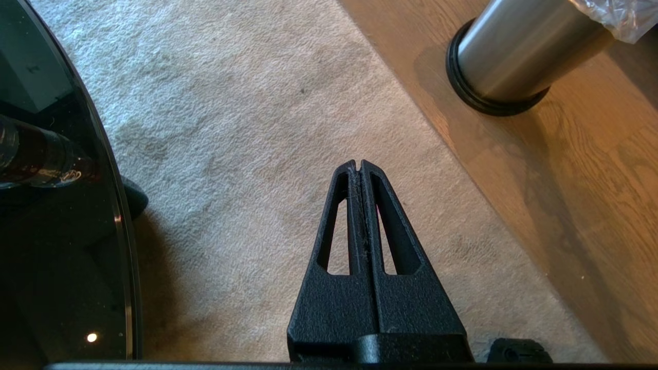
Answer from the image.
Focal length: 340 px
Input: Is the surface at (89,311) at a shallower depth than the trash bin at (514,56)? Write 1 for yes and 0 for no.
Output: 1
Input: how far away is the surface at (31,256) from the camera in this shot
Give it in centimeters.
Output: about 22.4 cm
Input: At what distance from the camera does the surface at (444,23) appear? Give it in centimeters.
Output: about 74.7 cm
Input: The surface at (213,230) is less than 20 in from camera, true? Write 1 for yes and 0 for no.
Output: 0
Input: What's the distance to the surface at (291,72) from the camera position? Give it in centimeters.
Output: about 71.8 cm
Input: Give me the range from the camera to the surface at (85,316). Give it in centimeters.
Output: about 21.7 cm
